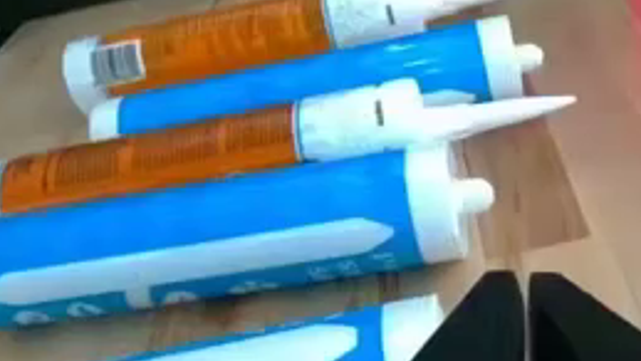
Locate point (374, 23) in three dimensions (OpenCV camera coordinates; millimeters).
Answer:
(33, -93, 475)

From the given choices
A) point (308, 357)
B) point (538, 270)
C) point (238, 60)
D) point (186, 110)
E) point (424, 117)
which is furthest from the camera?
point (238, 60)

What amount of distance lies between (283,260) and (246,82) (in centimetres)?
13.2

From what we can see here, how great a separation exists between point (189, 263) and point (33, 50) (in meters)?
0.427

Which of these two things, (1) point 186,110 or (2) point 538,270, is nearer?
(2) point 538,270

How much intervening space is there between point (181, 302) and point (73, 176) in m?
0.080

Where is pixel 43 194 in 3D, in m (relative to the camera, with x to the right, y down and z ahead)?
(-0.119, 0.006, 0.380)

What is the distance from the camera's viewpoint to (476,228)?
336mm

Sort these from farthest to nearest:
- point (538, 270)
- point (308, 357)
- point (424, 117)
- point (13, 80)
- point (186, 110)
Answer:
1. point (13, 80)
2. point (186, 110)
3. point (424, 117)
4. point (538, 270)
5. point (308, 357)

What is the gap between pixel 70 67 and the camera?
0.510 m

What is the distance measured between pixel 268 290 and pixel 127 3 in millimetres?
465

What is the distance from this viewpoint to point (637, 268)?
0.949 ft

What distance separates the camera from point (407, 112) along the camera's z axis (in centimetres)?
35.0

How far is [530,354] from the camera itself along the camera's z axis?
90 millimetres

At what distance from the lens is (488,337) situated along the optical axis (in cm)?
8.2

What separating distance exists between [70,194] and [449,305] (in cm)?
17.7

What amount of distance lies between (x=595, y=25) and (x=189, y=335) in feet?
0.960

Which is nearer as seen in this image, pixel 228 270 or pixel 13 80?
pixel 228 270

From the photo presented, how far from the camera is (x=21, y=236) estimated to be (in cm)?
34.8

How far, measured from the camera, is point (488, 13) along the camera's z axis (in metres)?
0.514

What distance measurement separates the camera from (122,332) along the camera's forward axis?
34.7 centimetres

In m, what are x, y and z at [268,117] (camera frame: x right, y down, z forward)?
(-0.021, -0.028, 0.370)

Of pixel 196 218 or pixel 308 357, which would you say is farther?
pixel 196 218
